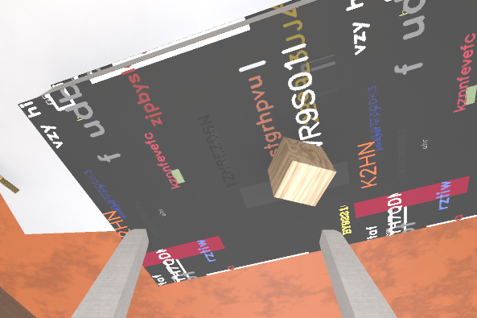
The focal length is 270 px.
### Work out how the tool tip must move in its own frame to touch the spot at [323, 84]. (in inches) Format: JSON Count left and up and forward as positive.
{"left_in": -1.8, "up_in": 1.2, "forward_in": 2.7}

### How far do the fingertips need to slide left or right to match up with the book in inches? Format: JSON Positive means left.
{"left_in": -1.3}

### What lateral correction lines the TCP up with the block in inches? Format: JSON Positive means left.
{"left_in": -1.3}

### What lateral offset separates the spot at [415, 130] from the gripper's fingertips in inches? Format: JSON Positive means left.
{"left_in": -4.0}

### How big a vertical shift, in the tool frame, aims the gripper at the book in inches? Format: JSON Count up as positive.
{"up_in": 1.3}

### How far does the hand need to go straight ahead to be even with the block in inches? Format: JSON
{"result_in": 1.7}

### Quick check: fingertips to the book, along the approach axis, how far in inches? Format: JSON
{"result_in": 2.7}

